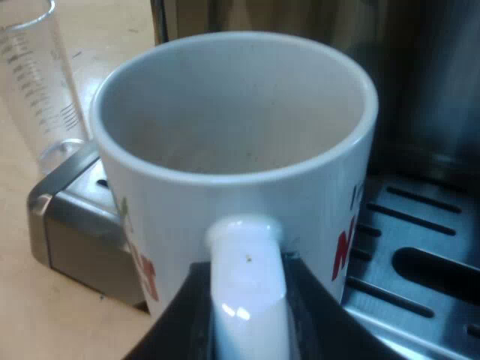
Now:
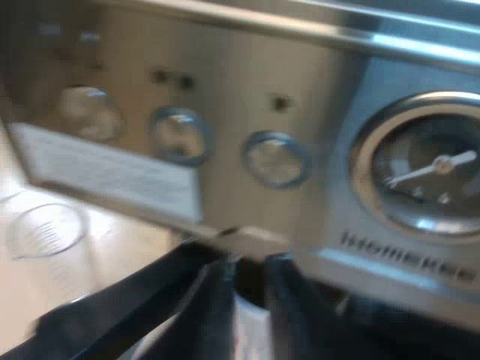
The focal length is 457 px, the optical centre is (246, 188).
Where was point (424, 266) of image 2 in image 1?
out of view
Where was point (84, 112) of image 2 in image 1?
out of view
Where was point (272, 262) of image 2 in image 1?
out of view
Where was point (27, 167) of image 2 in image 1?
out of view
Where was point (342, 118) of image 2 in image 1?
out of view
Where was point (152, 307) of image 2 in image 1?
out of view
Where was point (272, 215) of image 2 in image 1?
out of view
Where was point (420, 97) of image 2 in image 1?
out of view
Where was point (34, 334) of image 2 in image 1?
out of view
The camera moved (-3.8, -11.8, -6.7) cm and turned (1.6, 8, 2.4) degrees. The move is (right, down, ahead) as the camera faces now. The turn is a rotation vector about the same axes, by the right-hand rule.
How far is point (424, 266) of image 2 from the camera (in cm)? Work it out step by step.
In image 1: out of view, so can't triangulate
Estimated depth ≈ 13.7 cm
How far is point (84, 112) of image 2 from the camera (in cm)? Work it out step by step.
In image 1: out of view, so can't triangulate
Estimated depth ≈ 14.6 cm
